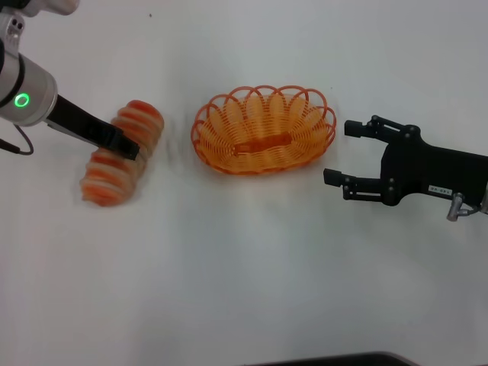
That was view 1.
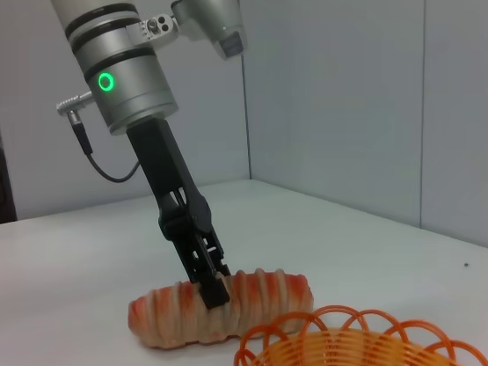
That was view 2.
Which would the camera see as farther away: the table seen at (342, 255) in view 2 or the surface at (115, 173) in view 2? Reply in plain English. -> Comparing how far the table seen at (342, 255) in view 2 and the surface at (115, 173) in view 2 are from the camera, the farther is the surface at (115, 173) in view 2.
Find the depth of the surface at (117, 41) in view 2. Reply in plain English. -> The range from the camera to the surface at (117, 41) in view 2 is 0.358 meters.
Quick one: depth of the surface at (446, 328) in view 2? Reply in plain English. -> Looking through the camera, the surface at (446, 328) in view 2 is about 0.405 meters away.
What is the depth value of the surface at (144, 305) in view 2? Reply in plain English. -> Relative to the camera, the surface at (144, 305) in view 2 sits at a depth of 0.405 meters.
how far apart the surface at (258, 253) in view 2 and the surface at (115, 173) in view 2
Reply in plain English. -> Measured in 3D, the distance from the surface at (258, 253) in view 2 to the surface at (115, 173) in view 2 is 0.375 meters.
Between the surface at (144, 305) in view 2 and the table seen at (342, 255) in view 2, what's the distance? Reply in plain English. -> Measured in 3D, the distance from the surface at (144, 305) in view 2 to the table seen at (342, 255) in view 2 is 0.247 meters.
